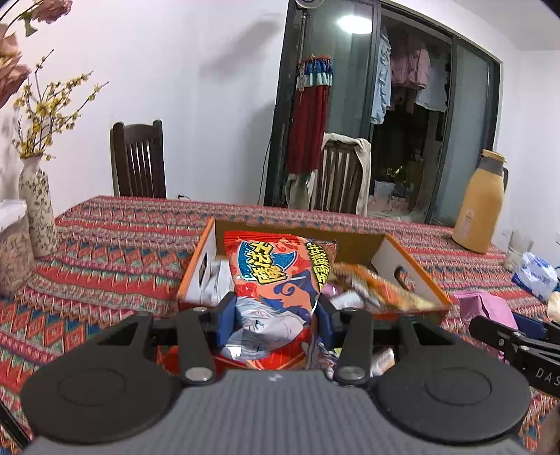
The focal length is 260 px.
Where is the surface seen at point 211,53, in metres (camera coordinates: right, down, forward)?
(-0.472, -1.303, 1.522)

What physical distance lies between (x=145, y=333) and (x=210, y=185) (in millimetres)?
1926

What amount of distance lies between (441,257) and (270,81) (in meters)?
1.680

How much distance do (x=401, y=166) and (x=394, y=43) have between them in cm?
190.7

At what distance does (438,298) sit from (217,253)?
365 mm

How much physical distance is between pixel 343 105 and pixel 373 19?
0.890 m

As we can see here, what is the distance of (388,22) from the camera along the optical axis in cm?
181.4

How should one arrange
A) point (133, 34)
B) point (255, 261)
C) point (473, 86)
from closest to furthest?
point (255, 261) → point (133, 34) → point (473, 86)

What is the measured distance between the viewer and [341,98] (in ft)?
6.112

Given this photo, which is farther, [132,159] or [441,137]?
[441,137]

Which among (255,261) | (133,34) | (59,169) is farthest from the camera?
(133,34)

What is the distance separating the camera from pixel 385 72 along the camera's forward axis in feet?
6.961

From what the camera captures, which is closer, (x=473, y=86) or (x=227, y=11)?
(x=227, y=11)

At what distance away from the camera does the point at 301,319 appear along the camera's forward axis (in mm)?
128

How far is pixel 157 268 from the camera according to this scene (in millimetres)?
388

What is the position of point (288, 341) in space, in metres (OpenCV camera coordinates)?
(0.006, 0.053, 0.121)

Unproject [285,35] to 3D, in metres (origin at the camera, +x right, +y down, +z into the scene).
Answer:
(0.068, -1.447, 1.518)

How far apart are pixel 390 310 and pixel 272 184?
1.725 meters

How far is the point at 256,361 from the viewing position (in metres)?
0.116

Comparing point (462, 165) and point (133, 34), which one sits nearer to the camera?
point (133, 34)

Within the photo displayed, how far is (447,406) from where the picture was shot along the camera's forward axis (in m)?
0.040

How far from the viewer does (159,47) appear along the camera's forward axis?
0.869 meters

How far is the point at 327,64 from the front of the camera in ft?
4.266
